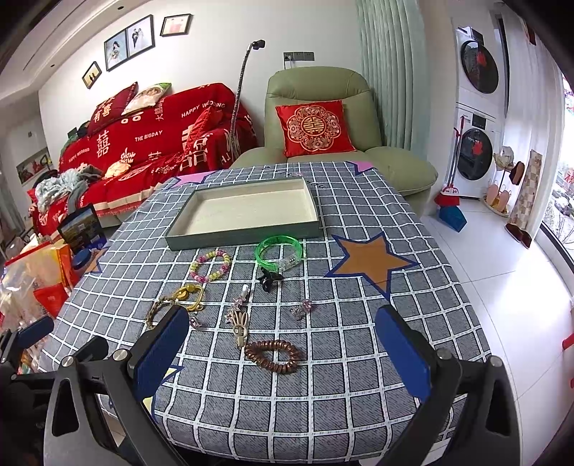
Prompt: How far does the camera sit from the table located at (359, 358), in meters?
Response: 0.214 meters.

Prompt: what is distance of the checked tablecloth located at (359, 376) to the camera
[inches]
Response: 7.8 inches.

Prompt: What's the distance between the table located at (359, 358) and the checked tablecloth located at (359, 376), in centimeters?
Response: 2.2 centimeters.

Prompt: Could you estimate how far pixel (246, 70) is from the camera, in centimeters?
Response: 140.9 centimeters.

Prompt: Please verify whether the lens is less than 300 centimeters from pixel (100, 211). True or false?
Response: True.

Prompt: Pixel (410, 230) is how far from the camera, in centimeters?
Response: 38.0 centimeters.

